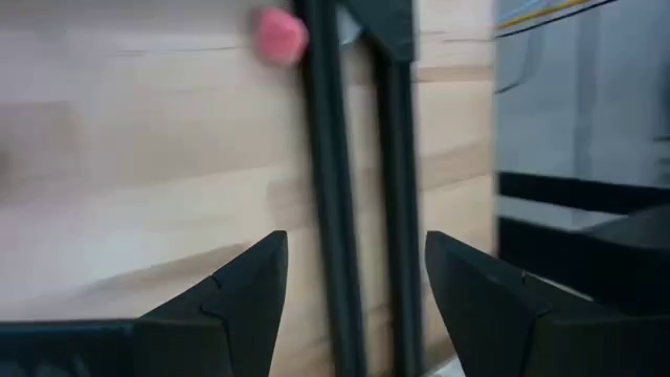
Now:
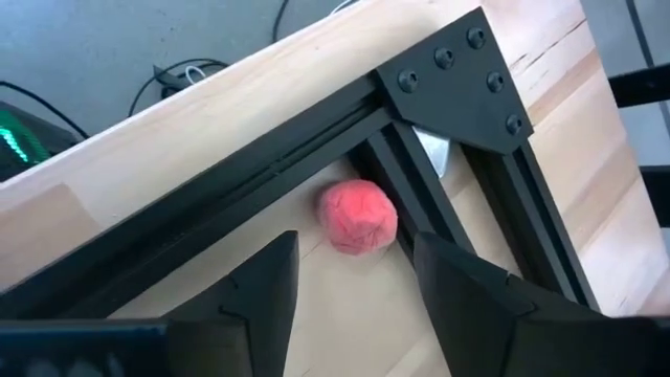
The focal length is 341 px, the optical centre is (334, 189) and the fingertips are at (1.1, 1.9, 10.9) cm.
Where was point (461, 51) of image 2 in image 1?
out of view
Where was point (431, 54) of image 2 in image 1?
out of view
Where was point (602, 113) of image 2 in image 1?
[478, 111]
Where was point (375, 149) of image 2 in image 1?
out of view
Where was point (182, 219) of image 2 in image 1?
out of view
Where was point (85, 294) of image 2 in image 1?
out of view
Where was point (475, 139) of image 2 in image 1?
[380, 34]
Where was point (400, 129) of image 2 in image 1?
out of view
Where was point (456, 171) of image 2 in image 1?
[363, 72]
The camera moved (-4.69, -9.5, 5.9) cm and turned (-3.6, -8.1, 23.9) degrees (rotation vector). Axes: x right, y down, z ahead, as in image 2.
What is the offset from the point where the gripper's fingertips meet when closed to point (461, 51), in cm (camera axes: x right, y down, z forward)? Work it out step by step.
Match in image 1: out of view, so can't triangulate
Depth by eye ≈ 13.7 cm
Right of the camera = (x - centre x) * depth / focal length = (461 - 334) * 13.7 / 341 = 5.1 cm
Down from the camera = (y - centre y) * depth / focal length = (51 - 189) * 13.7 / 341 = -5.5 cm
Offset = (right, down, depth) - fingertips = (5.1, -5.5, 13.7) - (1.1, 1.9, 10.9) = (4.0, -7.4, 2.8) cm
Would closing now pinch that exact spot? no
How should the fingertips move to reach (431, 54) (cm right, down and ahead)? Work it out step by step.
Match in image 1: out of view, so can't triangulate
Depth by eye ≈ 13.1 cm
Right of the camera = (x - centre x) * depth / focal length = (431 - 334) * 13.1 / 341 = 3.7 cm
Down from the camera = (y - centre y) * depth / focal length = (54 - 189) * 13.1 / 341 = -5.2 cm
Offset = (right, down, depth) - fingertips = (3.7, -5.2, 13.1) - (1.1, 1.9, 10.9) = (2.6, -7.1, 2.2) cm
Would closing now pinch that exact spot? no
